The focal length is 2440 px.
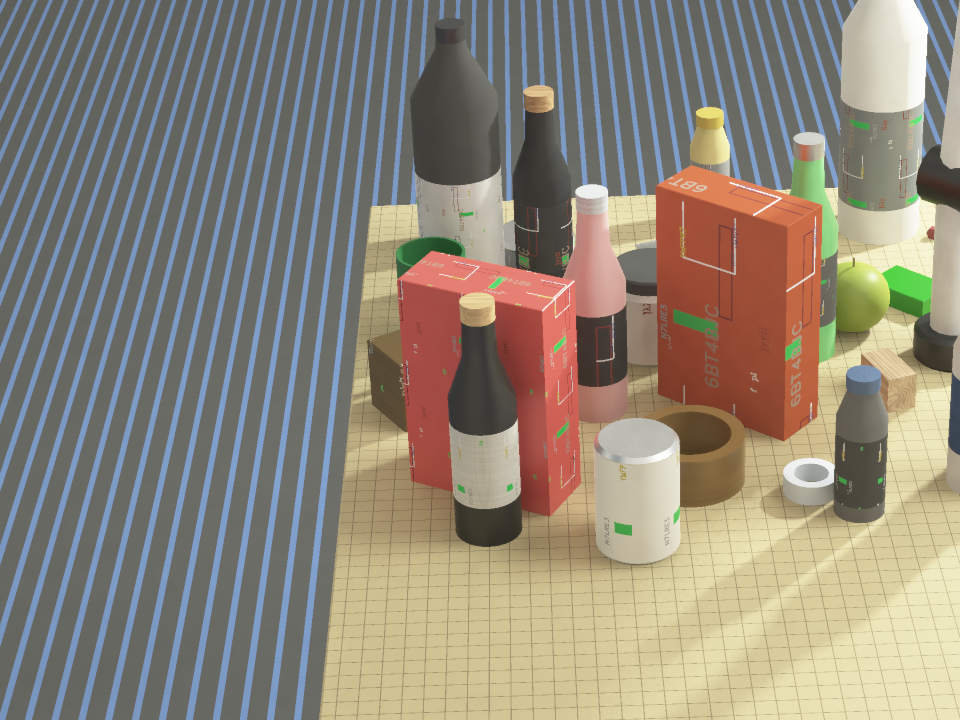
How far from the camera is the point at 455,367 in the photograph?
2.172 meters

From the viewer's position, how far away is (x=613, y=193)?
454.1cm

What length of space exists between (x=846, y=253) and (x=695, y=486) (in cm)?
52.8

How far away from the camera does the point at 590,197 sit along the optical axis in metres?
2.240

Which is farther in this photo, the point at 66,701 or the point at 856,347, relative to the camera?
the point at 66,701

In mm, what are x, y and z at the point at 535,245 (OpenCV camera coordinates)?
(57, -118, 2513)

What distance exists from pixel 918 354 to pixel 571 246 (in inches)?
14.90

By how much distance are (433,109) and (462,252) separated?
0.145m

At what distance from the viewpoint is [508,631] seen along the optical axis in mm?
2049

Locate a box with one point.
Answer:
(524, 357)

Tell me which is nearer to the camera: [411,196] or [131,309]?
[131,309]

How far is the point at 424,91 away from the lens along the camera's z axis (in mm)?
2428

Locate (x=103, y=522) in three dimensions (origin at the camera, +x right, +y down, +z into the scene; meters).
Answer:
(-0.561, 0.242, 3.637)

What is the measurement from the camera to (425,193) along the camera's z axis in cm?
247.4

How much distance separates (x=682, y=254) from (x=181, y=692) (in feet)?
4.154

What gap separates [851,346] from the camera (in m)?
2.445

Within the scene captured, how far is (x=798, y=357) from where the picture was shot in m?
2.266
